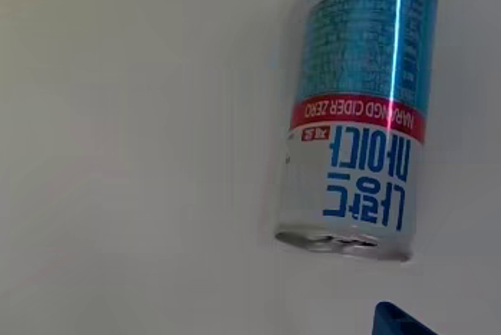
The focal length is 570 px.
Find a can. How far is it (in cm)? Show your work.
Location: (356, 140)
Endpoints: (299, 78), (429, 94)
Span in the image = √((429 - 299)² + (94 - 78)²) = 131 px
Real span ≈ 4.9 cm
Distance = focal length · real span / span in the image = 570 · 4.9 / 131 = 21.3 cm
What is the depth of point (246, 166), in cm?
25.8
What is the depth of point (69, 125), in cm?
29.1
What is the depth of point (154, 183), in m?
0.27
